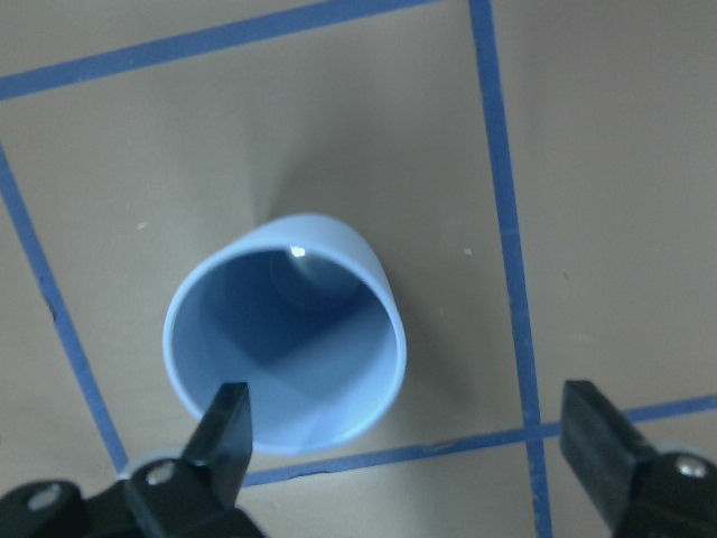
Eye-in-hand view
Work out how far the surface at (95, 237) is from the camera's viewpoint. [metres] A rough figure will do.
I'd say 0.27m.
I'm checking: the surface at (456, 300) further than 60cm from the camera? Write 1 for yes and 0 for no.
0
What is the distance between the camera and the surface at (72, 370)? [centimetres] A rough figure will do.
29cm from the camera.
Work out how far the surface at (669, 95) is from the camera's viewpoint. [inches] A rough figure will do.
The depth is 10in.
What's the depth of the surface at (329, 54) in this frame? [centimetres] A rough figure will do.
Somewhere near 24cm.
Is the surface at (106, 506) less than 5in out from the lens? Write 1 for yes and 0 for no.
1
